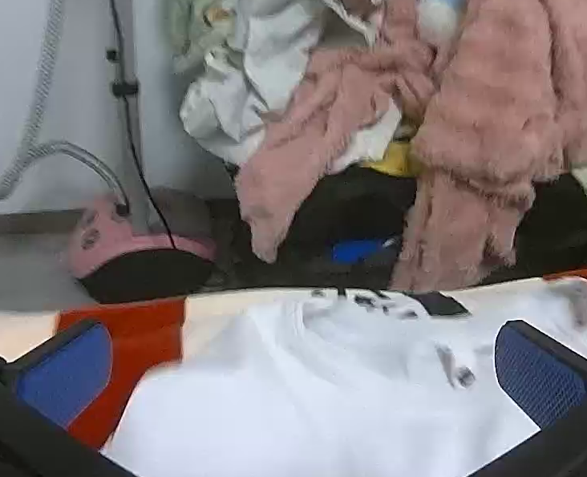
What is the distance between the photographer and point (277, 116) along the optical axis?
933mm

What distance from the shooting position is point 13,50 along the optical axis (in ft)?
4.029

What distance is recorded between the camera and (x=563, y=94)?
0.896 meters

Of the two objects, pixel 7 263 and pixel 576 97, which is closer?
pixel 576 97

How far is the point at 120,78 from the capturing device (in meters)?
1.029

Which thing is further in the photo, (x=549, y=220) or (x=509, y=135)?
(x=549, y=220)

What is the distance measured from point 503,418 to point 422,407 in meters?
0.049

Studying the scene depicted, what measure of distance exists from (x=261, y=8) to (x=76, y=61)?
1.673ft

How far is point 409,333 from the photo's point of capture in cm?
37.1

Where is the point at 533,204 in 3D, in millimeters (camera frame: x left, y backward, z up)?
(-409, -963, 54)

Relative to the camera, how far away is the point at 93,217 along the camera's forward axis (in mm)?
1303

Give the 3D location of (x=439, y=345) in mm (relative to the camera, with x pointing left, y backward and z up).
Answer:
(-91, -364, -68)

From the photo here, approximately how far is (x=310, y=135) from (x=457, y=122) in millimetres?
227

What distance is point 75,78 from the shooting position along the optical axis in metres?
1.217

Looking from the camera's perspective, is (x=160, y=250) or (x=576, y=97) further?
(x=160, y=250)

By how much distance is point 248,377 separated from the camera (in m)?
0.321

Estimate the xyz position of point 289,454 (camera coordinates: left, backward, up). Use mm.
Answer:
(3, -302, -114)

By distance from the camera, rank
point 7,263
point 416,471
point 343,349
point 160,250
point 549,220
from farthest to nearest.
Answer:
point 7,263, point 160,250, point 549,220, point 343,349, point 416,471

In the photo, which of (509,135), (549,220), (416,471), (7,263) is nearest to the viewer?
(416,471)

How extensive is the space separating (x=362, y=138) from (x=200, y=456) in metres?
0.712

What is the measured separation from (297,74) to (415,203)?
0.905 ft

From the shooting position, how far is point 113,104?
125.4cm

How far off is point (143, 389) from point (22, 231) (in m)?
1.336
